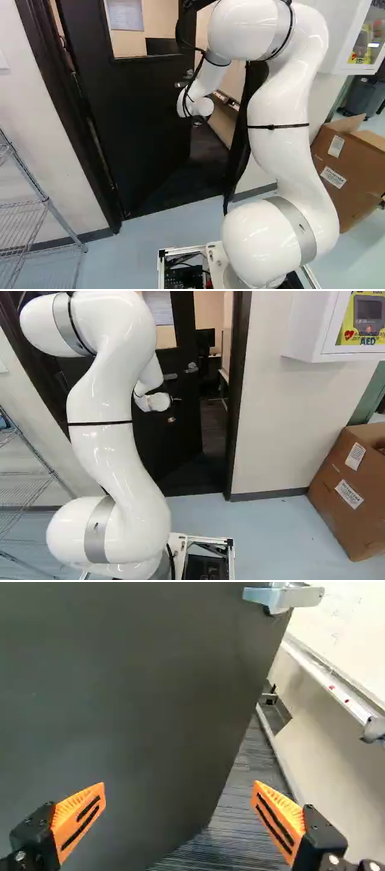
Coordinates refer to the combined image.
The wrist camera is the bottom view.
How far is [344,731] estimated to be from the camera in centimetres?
101.2

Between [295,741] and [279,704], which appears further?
[279,704]

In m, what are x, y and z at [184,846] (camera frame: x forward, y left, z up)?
(0.896, 0.042, -0.564)

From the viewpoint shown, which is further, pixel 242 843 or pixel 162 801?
pixel 242 843

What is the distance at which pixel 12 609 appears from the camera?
16.4 centimetres

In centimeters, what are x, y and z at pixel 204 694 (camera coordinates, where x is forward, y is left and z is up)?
(40.8, -2.2, 6.4)

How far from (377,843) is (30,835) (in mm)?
1093

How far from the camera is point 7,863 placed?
0.085 metres

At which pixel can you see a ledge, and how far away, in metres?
[342, 695], 0.839 metres

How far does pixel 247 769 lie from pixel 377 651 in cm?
85.6

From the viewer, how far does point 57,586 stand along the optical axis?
17.8cm

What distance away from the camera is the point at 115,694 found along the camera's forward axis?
10.79 inches

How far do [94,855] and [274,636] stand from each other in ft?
2.215

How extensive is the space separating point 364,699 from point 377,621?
0.281 meters

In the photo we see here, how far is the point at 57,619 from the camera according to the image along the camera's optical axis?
0.190 meters

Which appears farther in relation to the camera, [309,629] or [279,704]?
[279,704]

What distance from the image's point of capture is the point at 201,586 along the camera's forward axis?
10.99 inches

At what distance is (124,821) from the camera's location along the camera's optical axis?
0.471 meters
